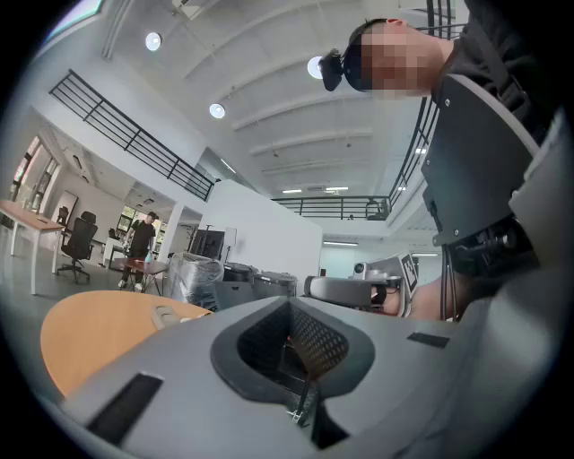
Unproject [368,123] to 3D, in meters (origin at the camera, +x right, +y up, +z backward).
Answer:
(3.372, 4.287, -4.289)

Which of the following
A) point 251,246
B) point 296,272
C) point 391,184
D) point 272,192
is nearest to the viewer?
point 296,272

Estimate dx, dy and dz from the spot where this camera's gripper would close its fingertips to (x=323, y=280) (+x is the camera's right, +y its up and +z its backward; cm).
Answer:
(3.9, -1.5, -5.2)

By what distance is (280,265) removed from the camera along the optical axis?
3.24m

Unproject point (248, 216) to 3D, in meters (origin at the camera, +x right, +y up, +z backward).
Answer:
(-1.169, 0.319, -4.114)

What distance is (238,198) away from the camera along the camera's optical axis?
4598 mm

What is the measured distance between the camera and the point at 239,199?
4.56 meters

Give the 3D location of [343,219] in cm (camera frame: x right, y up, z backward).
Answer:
(217.1, 29.1, -497.8)

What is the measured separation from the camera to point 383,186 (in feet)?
22.52

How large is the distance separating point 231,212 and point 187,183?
2.39 m

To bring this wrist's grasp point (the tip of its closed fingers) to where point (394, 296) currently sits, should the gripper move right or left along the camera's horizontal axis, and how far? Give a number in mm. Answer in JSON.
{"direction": "right", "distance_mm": 144}

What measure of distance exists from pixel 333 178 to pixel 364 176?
1849mm

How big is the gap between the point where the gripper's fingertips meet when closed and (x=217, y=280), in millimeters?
2164

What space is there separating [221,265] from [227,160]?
20.408ft

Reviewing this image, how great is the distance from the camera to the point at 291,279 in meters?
2.22

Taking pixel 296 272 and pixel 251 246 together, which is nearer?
pixel 296 272

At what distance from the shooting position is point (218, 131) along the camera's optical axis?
211.10 inches

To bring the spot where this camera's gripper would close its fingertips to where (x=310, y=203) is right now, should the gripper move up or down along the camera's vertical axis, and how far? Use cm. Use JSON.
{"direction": "up", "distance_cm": 103.7}

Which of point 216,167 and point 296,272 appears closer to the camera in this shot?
point 296,272

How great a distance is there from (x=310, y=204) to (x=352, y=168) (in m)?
3.54

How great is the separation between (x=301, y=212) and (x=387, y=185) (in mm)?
5628

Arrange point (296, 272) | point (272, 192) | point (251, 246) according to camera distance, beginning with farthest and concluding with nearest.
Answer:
point (272, 192) → point (251, 246) → point (296, 272)

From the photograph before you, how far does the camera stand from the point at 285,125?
529.8cm

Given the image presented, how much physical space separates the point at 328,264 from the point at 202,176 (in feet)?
22.25

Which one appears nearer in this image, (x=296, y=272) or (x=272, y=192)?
(x=296, y=272)

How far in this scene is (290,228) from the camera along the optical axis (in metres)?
3.49

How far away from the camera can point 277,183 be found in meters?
9.28
